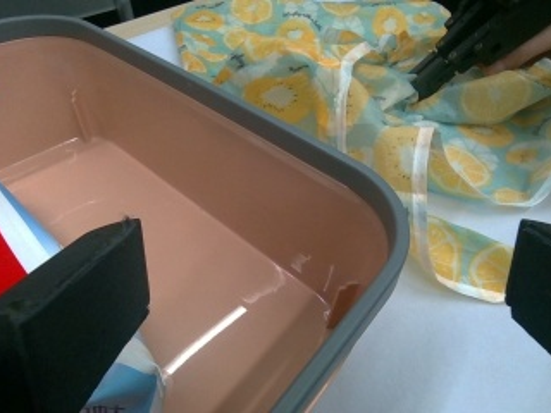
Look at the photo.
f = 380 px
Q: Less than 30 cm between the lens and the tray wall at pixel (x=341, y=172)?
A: Yep
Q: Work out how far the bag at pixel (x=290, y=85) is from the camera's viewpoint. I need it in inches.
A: Approx. 10.9 in
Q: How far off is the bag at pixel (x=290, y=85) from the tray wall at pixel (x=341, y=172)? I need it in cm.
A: Approx. 14.3 cm
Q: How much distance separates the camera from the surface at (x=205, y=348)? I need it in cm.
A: Approx. 18.8 cm
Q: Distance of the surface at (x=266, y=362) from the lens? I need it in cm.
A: Approx. 18.4 cm
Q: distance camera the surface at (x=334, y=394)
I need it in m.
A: Approx. 0.175 m
